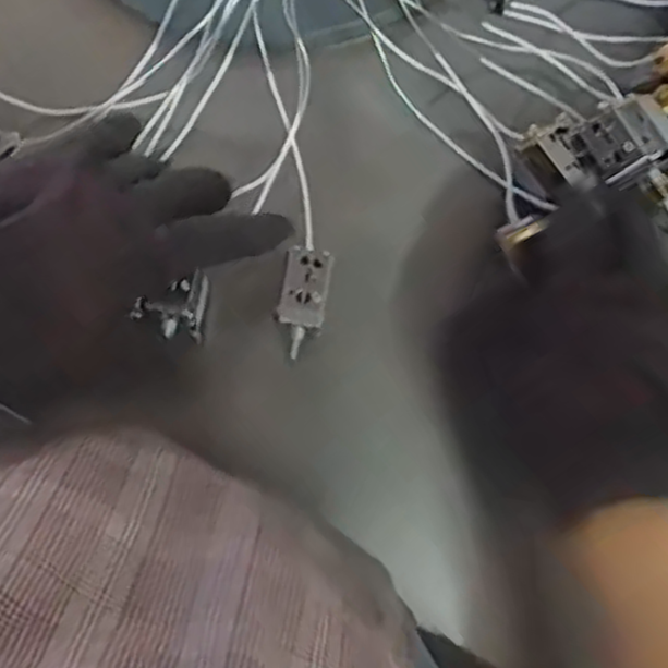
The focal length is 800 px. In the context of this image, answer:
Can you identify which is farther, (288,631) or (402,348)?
(402,348)

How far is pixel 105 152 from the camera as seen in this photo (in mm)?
385

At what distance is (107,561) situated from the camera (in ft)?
0.920

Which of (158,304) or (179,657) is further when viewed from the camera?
(158,304)

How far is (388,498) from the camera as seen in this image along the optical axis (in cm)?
46.4

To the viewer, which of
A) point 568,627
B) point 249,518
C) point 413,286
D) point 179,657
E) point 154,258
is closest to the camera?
point 179,657

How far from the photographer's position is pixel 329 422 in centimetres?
47.7

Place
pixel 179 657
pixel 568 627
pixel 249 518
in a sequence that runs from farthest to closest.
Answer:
pixel 568 627
pixel 249 518
pixel 179 657

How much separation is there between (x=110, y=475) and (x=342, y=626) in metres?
0.105

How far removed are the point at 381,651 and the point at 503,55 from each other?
339mm

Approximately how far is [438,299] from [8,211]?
239mm

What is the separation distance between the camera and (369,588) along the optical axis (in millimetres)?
335

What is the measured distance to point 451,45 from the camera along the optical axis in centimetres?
47.8

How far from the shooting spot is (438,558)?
0.457 m

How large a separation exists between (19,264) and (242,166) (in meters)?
0.167

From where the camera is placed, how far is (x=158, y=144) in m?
0.455

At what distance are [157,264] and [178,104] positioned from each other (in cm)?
13.9

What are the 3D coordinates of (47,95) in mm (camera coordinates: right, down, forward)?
(-172, -143, 470)

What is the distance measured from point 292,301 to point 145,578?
0.154 meters

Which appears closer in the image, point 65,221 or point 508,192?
point 65,221

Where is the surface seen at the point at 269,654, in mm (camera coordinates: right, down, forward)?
(-21, 102, 262)

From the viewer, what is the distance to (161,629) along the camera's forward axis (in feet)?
0.876

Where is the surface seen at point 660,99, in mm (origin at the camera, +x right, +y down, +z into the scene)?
(174, -125, 428)
